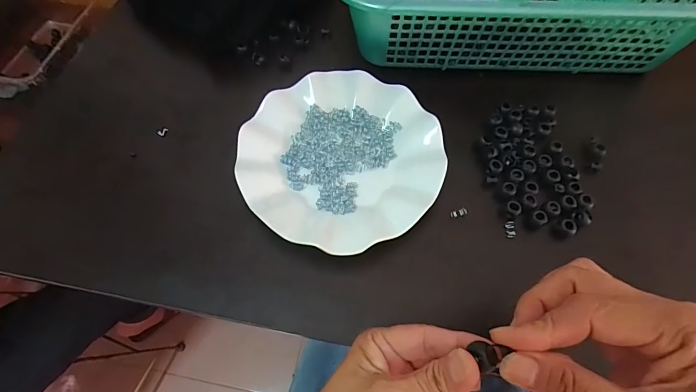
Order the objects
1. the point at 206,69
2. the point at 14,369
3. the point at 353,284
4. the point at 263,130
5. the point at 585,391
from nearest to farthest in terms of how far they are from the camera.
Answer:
the point at 585,391 → the point at 353,284 → the point at 263,130 → the point at 206,69 → the point at 14,369

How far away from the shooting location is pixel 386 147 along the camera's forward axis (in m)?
0.35

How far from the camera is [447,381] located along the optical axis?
0.621 feet

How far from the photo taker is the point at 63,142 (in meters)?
0.34

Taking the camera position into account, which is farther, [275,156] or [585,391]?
[275,156]

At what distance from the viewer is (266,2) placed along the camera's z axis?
421 millimetres

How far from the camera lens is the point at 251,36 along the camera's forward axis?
0.41 metres

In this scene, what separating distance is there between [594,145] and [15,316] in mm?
835

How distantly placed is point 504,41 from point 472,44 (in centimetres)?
3.0

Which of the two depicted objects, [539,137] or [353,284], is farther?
[539,137]

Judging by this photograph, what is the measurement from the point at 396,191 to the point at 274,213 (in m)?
0.11

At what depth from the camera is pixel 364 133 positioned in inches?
14.06

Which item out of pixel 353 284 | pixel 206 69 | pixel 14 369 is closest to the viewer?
pixel 353 284

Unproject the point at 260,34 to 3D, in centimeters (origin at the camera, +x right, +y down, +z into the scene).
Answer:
(-10.0, -18.5, 41.7)

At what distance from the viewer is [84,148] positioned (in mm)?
340

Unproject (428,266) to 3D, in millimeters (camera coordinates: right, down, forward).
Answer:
(71, 62, 322)

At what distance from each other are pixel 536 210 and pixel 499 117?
4.00 inches

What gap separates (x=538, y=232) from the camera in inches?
12.71

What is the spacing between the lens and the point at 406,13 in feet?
1.07

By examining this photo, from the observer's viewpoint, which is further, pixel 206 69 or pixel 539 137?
pixel 206 69

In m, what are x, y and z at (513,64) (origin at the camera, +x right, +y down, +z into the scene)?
(0.174, -0.138, 0.381)

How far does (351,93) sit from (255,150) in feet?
0.37

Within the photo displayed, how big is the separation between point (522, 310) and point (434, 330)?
50 millimetres
